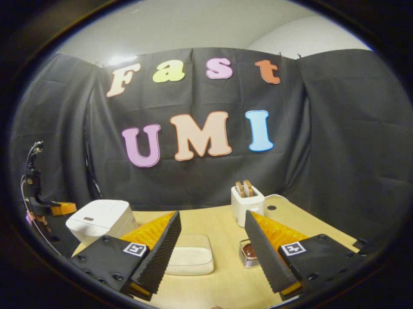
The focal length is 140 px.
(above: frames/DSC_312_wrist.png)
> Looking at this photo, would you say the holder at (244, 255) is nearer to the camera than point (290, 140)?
Yes
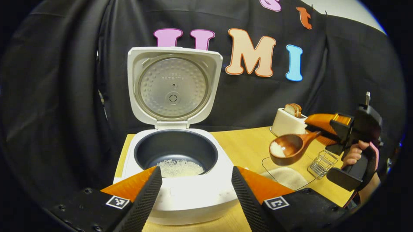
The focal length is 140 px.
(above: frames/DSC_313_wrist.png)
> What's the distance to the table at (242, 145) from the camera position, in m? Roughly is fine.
Approx. 0.61 meters
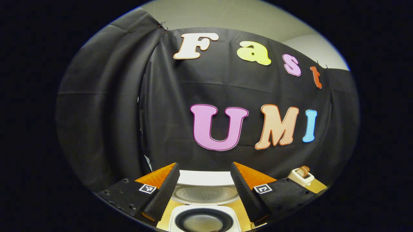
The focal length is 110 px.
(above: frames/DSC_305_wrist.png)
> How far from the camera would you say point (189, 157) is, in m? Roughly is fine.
Approx. 0.53 meters
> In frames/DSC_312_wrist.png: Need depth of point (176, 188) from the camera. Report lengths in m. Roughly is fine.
Approx. 0.87 meters
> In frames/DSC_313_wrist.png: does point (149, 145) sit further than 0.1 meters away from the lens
Yes
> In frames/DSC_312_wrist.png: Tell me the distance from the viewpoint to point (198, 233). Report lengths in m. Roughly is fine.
Approx. 0.53 meters
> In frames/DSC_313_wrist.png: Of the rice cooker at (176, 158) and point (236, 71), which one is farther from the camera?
Point (236, 71)
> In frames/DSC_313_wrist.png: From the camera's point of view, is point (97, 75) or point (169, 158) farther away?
Point (97, 75)
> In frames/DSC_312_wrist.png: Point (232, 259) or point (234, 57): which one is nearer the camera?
Point (232, 259)
